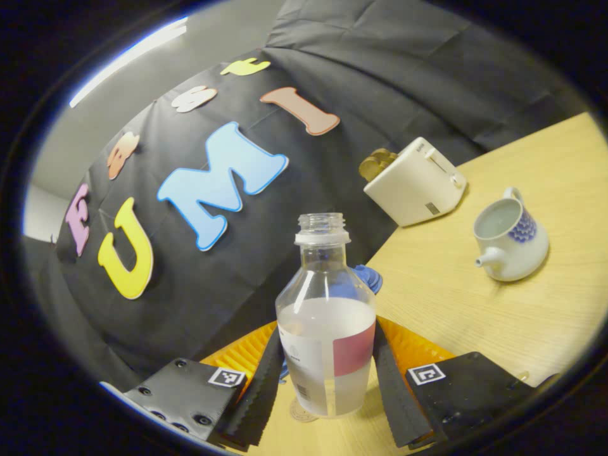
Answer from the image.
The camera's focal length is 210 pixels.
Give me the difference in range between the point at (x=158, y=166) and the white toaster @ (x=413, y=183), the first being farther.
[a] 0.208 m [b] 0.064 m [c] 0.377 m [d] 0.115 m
a

